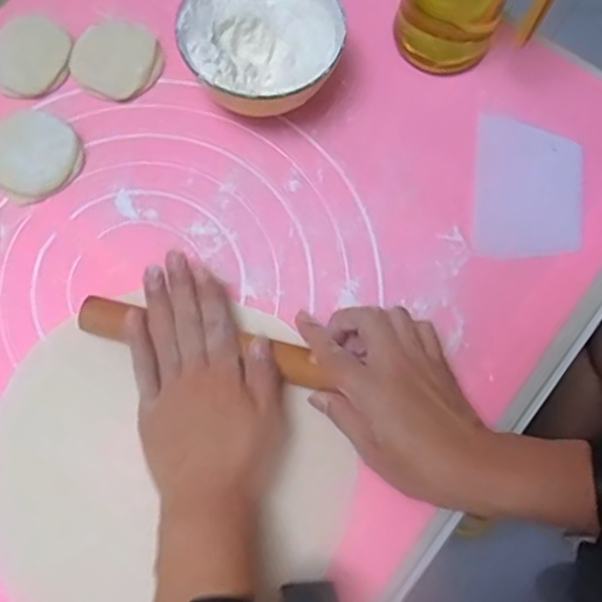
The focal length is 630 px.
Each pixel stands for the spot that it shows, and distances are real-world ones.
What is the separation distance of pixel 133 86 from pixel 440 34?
245 millimetres

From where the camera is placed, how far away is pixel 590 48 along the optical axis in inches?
43.45

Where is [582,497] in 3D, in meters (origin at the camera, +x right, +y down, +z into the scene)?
(0.146, 0.102, 0.338)

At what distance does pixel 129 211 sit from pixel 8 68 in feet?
0.521

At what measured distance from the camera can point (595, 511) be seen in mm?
334

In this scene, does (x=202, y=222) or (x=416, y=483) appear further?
(x=202, y=222)

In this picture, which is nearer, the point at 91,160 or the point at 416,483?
the point at 416,483

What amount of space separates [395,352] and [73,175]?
0.901 ft

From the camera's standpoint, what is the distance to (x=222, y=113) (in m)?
0.493

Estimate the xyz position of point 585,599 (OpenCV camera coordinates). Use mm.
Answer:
(139, 146, 318)

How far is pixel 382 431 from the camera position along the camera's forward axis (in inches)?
14.81

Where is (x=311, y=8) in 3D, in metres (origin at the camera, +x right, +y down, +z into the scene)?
(0.007, -0.215, 0.466)

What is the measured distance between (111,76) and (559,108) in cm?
35.2

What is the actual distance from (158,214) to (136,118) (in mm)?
86

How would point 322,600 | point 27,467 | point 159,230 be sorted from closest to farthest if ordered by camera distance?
point 322,600 → point 27,467 → point 159,230

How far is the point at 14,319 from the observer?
43.9 cm

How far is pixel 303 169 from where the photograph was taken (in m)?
0.483

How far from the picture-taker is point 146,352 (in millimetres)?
406

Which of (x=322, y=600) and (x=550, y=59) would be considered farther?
(x=550, y=59)

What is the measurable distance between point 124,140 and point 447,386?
0.989 feet

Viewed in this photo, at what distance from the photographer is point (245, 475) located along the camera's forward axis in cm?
37.4

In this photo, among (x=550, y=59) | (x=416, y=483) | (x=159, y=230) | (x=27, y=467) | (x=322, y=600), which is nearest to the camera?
(x=322, y=600)

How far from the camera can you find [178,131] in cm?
49.0
